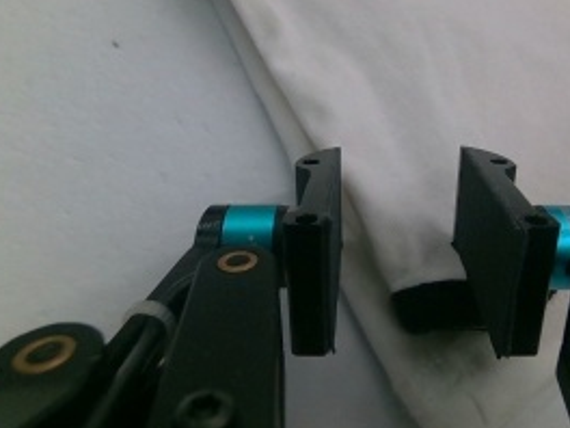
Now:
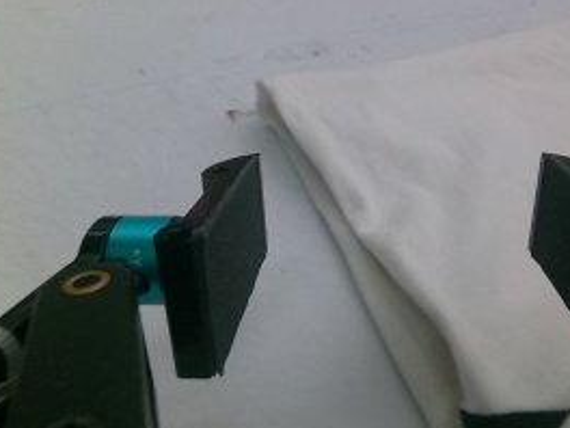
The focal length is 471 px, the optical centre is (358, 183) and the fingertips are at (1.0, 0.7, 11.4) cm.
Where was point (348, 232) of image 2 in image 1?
[297, 130]
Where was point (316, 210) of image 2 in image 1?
[256, 96]
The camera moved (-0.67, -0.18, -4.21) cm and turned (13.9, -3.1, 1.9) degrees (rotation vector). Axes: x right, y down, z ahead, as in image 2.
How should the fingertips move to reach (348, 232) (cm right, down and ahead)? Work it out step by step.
Same point in image 1: (297, 130)
Lens distortion: small
Without the rotation = (297, 130) rotated by (-13.9, 3.1, -1.9) degrees = (323, 246)
Shift in x = 323 − 348 = -25 px
Pixels from centre = 323 − 358 = -35 px
Depth = (focal length × move right − pixels from centre × move ahead) ÷ shift = (471 × (-0.67) − (-35) × (-4.21)) ÷ (-25) = (-315.57 − 147.35) ÷ (-25) = -462.92 ÷ (-25) = 18.5 cm
Right of the camera = (x − centre x) × depth ÷ focal length = (348 − 358) × 18.5 ÷ 471 = -0.4 cm
Down from the camera = (y − centre y) × depth ÷ focal length = (232 − 183) × 18.5 ÷ 471 = 1.9 cm
From the fingertips = (right, down, depth) − fingertips = (-0.4, 1.9, 18.5) − (1.0, 0.7, 11.4) = (-1.4, 1.2, 7.1) cm
Between the fingers? no
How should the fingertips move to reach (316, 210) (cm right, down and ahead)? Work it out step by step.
Same point in image 1: (256, 96)
Lens distortion: small
Without the rotation = (256, 96) rotated by (-13.9, 3.1, -1.9) degrees = (283, 214)
Shift in x = 283 − 316 = -33 px
Pixels from centre = 283 − 358 = -75 px
Depth = (focal length × move right − pixels from centre × move ahead) ÷ shift = (471 × (-0.67) − (-75) × (-4.21)) ÷ (-33) = (-315.57 − 315.75) ÷ (-33) = -631.32 ÷ (-33) = 19.1 cm
Right of the camera = (x − centre x) × depth ÷ focal length = (316 − 358) × 19.1 ÷ 471 = -1.7 cm
Down from the camera = (y − centre y) × depth ÷ focal length = (210 − 183) × 19.1 ÷ 471 = 1.1 cm
From the fingertips = (right, down, depth) − fingertips = (-1.7, 1.1, 19.1) − (1.0, 0.7, 11.4) = (-2.7, 0.4, 7.7) cm
Between the fingers? no
